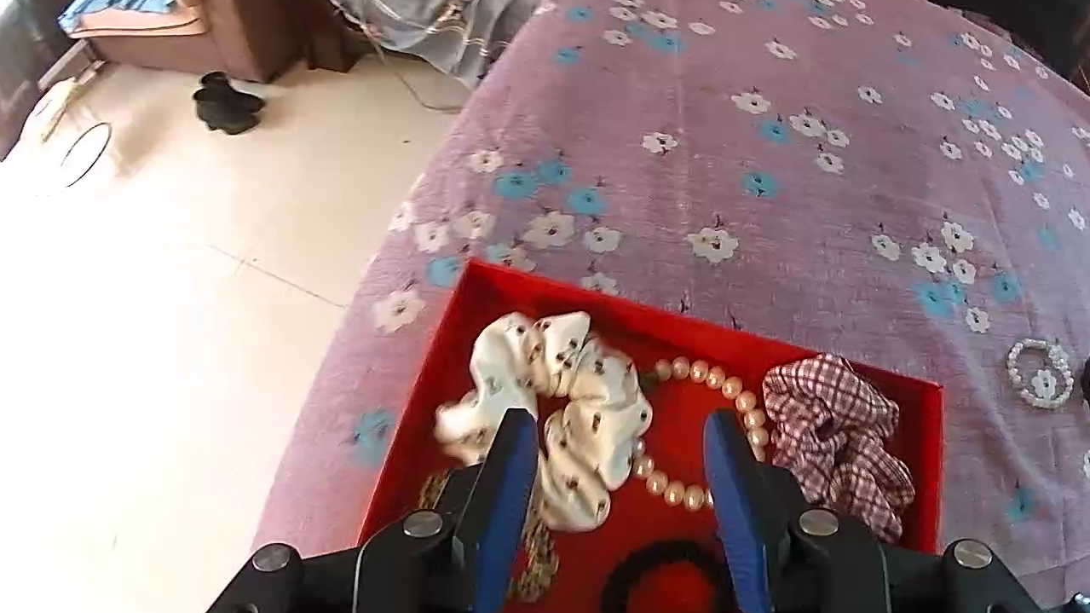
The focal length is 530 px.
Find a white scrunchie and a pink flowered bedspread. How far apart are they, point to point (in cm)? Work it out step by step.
White scrunchie: at (520, 358), depth ≈ 20.3 cm
Pink flowered bedspread: at (723, 127), depth ≈ 33.4 cm
Offset across the image ≈ 17.2 cm
Depth offset = 33.4 - 20.3 = 13.1 cm
Total distance = sqrt(offset across the image^2 + depth offset^2) = sqrt(17.2^2 + 13.1^2) = 21.6 cm
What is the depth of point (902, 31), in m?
0.45
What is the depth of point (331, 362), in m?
0.23
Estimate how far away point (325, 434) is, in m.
0.21
